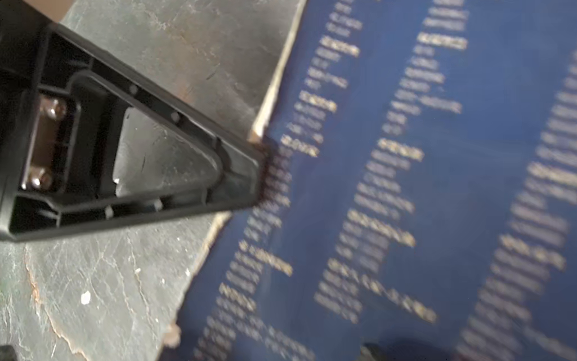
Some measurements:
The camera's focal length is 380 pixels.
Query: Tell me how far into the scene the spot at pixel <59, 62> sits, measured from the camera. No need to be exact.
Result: about 0.11 meters
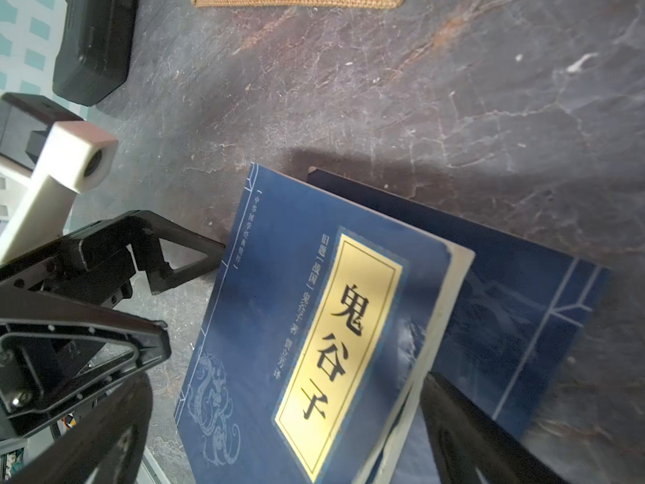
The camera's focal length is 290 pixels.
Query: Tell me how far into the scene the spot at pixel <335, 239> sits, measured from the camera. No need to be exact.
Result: about 0.12 meters
